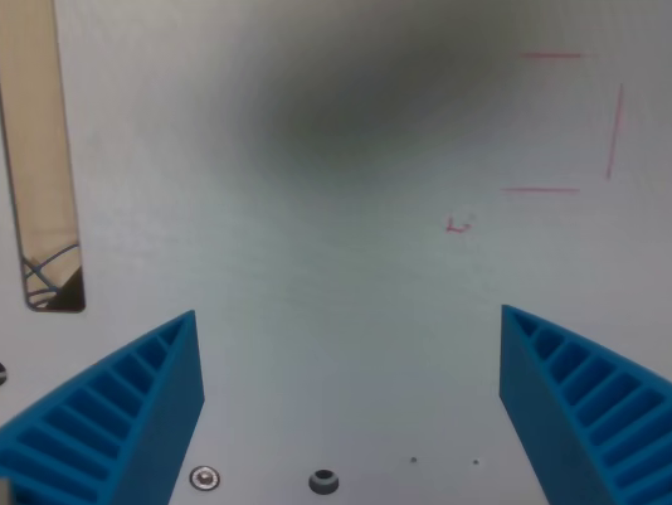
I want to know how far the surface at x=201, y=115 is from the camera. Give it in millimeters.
I'd estimate 378 millimeters.
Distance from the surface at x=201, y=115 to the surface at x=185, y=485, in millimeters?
224 millimeters or so.
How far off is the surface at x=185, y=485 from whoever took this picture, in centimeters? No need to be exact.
Roughly 46 centimeters from the viewpoint.
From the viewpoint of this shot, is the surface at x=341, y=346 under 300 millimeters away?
Nope.
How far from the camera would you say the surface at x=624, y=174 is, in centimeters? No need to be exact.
That's 39 centimeters.
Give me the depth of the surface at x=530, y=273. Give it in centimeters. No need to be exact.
Close to 41 centimeters.
